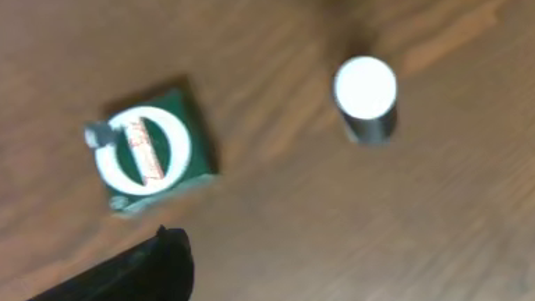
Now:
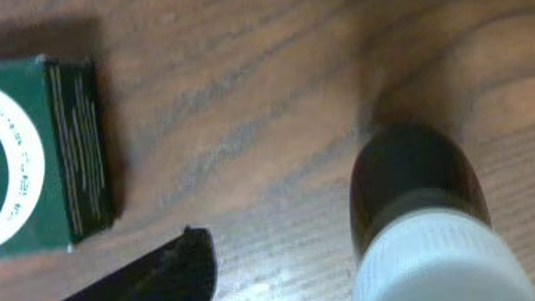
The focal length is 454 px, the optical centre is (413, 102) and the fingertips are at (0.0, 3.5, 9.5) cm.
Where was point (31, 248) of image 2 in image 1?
[191, 179]
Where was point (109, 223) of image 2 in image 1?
[218, 172]
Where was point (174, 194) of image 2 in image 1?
[245, 152]
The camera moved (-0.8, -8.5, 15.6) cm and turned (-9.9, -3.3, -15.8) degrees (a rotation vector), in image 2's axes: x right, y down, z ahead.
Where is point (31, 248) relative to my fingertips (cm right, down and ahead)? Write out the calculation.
In image 1: (191, 179)
Lens distortion: small
Corrected for the turn = (191, 179) rotated by (9.9, 3.3, 15.8) degrees = (221, 42)
Parallax in y = 42 − 248 = -206 px
Pixels from centre = 42 − 102 = -60 px
Depth = (focal length × move down − pixels from centre × move ahead) ÷ parallax = (454 × (-8.5) − (-60) × 15.6) ÷ (-206) = (-3859 − (-936)) ÷ (-206) = -2923 ÷ (-206) = 14.2 cm
Right of the camera ≈ -12.1 cm
Down from the camera ≈ 4.6 cm
Offset = (right, down, depth) − fingertips = (-12.1, 4.6, 14.2) − (0.0, 3.5, 9.5) = (-12.1, 1.1, 4.7) cm
Would closing now pinch that exact spot? no
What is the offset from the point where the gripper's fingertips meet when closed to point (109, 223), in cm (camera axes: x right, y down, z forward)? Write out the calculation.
In image 1: (218, 172)
Lens distortion: small
Corrected for the turn = (218, 172) rotated by (9.9, 3.3, 15.8) degrees = (248, 43)
Parallax in y = 43 − 223 = -180 px
Pixels from centre = 43 − 102 = -59 px
Depth = (focal length × move down − pixels from centre × move ahead) ÷ parallax = (454 × (-8.5) − (-59) × 15.6) ÷ (-180) = (-3859 − (-920.4)) ÷ (-180) = -2938.6 ÷ (-180) = 16.3 cm
Right of the camera ≈ -11.1 cm
Down from the camera ≈ 4.4 cm
Offset = (right, down, depth) − fingertips = (-11.1, 4.4, 16.3) − (0.0, 3.5, 9.5) = (-11.1, 0.9, 6.8) cm
Would closing now pinch that exact spot? no
